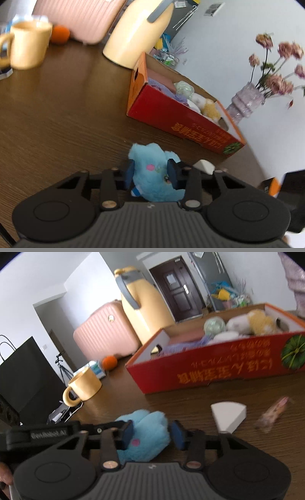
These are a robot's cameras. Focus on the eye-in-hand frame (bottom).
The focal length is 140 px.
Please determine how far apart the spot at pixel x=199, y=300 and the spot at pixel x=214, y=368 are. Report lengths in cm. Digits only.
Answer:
459
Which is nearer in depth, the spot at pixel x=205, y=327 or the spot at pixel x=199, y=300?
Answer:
spot at pixel x=205, y=327
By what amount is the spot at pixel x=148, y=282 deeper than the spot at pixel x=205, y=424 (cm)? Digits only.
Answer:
20
